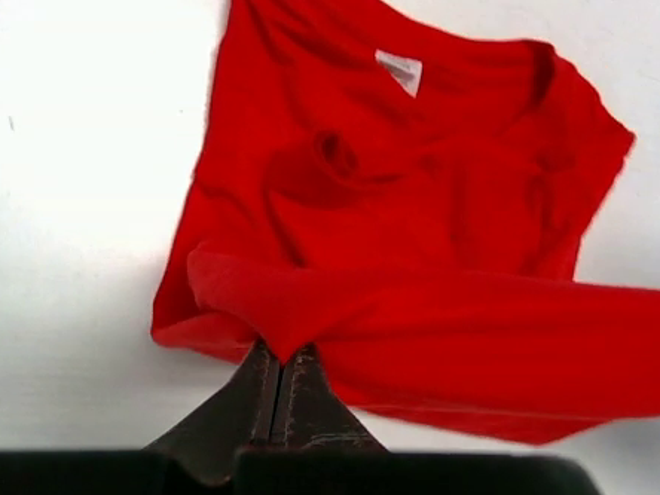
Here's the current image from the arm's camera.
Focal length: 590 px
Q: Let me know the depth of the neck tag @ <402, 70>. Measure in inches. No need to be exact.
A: 13
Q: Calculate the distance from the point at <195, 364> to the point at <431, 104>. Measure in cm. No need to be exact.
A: 19
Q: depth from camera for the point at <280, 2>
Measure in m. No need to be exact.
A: 0.30
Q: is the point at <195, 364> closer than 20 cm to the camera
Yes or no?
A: no
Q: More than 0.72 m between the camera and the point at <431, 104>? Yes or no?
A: no
